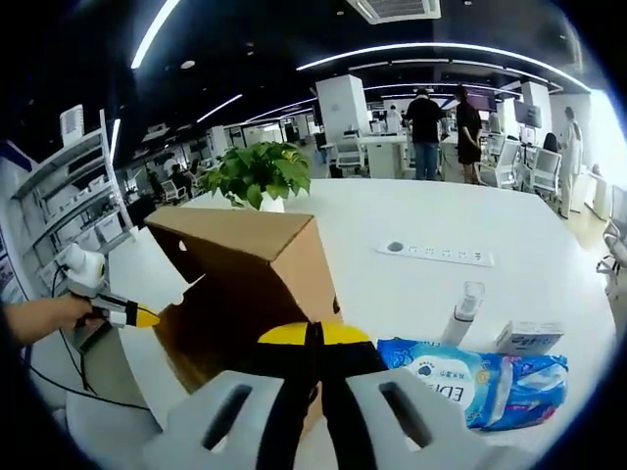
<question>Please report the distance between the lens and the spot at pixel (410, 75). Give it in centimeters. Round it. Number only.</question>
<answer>417</answer>
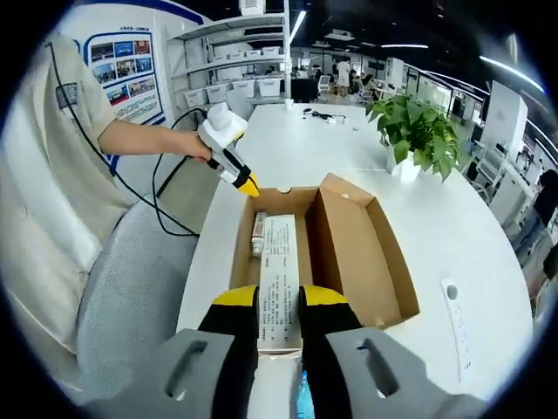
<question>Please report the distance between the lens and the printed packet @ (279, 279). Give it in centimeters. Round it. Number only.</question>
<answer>12</answer>
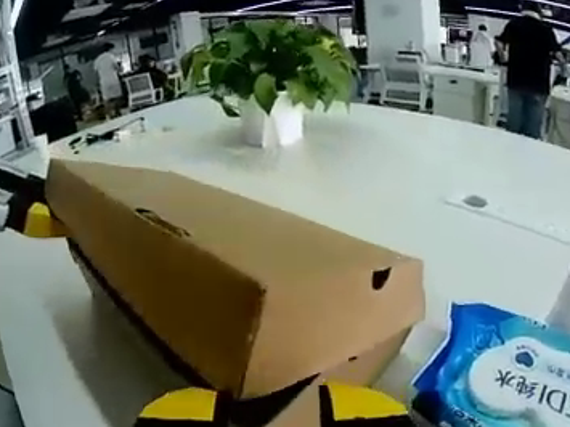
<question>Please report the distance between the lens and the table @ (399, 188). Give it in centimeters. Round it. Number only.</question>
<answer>52</answer>
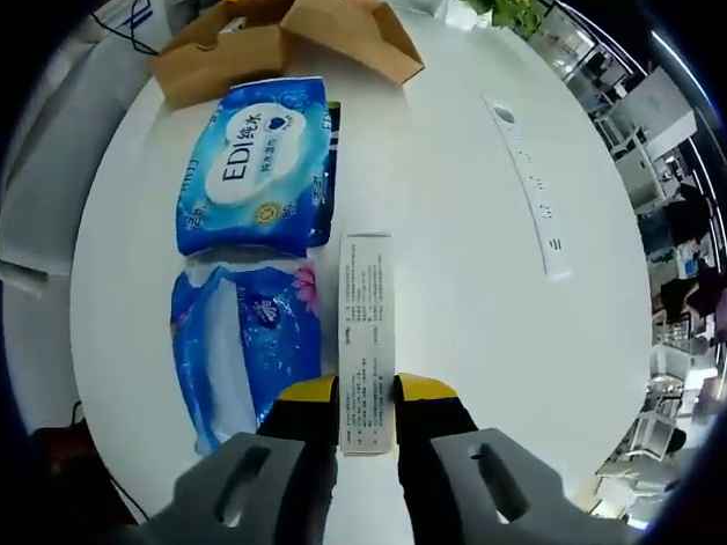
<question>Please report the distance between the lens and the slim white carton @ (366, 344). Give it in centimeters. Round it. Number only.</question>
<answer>11</answer>
